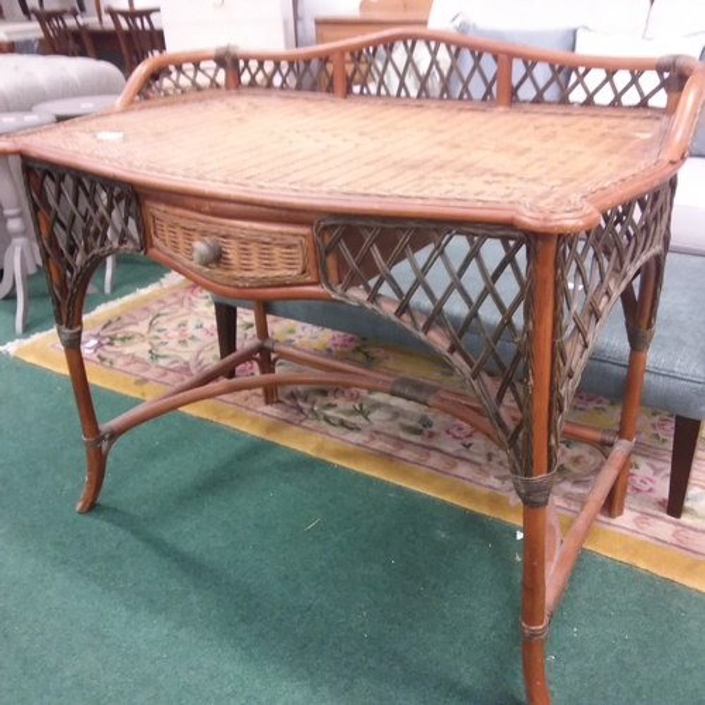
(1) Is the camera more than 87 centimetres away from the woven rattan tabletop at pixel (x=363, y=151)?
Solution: yes
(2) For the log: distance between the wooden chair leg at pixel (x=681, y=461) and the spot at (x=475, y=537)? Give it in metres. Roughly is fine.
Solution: approximately 0.43 metres
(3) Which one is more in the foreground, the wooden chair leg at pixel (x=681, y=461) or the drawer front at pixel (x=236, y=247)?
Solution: the drawer front
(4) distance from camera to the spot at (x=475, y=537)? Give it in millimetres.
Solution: approximately 2231 millimetres
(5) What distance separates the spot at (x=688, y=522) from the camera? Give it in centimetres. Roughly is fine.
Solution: approximately 223 centimetres
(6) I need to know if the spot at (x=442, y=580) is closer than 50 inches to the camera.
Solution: no
